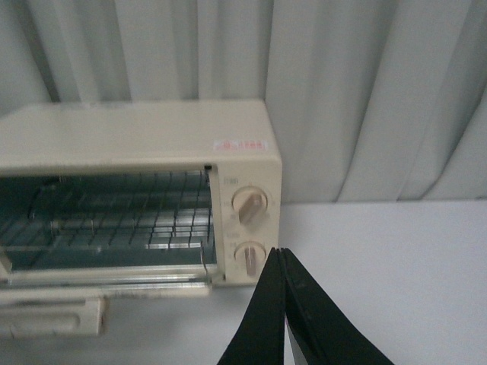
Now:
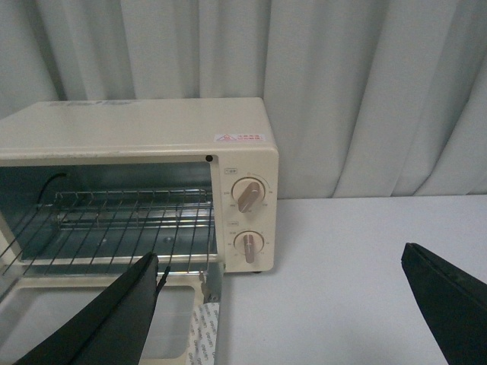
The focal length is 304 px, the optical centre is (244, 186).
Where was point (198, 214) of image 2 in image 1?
[196, 220]
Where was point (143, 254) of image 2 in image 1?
[140, 264]
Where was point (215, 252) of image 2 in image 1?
[215, 262]
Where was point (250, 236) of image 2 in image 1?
[252, 249]
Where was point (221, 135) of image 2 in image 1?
[220, 142]
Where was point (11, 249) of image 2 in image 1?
[0, 259]
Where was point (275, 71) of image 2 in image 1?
[277, 72]
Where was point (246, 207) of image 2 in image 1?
[247, 219]
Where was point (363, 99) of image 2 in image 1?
[370, 102]
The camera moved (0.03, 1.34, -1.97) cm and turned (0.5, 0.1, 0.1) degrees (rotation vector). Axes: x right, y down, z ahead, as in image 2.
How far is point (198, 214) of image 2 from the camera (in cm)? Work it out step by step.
In image 1: (196, 220)
Lens distortion: small
Without the rotation = (196, 220) rotated by (-0.5, -0.1, -0.1) degrees = (195, 223)
Parallax in y = 223 - 214 = 9 px, too small to triangulate
Depth ≈ 48.5 cm
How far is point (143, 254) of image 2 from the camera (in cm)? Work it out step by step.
In image 1: (140, 264)
Lens distortion: small
Without the rotation = (140, 264) rotated by (-0.5, -0.1, -0.1) degrees = (139, 267)
Parallax in y = 267 - 254 = 13 px
Pixels from centre = 267 - 186 = 81 px
Depth = (focal length · move down - pixels from centre · move ahead) / parallax = (304 · 1.34 - 81 · (-1.97)) / 13 = (407.36 - (-159.57)) / 13 = 566.93 / 13 = 43.6 cm
